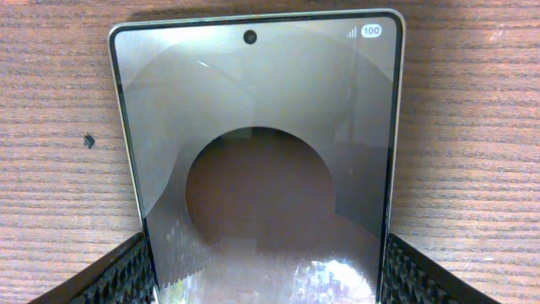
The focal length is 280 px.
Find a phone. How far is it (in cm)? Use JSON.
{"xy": [259, 94], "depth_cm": 7.9}
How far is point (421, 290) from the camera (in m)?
0.075
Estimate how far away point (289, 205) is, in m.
0.089
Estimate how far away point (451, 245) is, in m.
0.095
